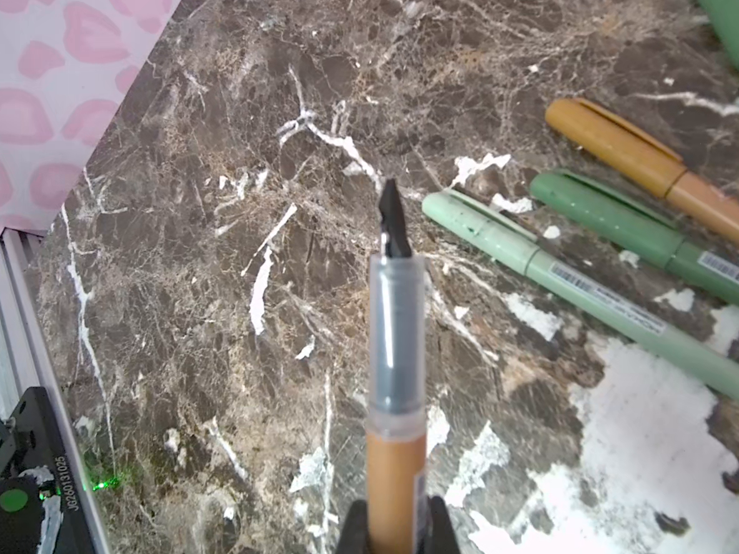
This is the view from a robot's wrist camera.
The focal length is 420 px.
How far away from the viewer does the surface at (235, 152) sit? The depth is 12.0 in.
What distance separates the surface at (185, 486) from the camera? I'd estimate 10.5 in.
distance from camera to the surface at (38, 402)? Close to 14.2 in.
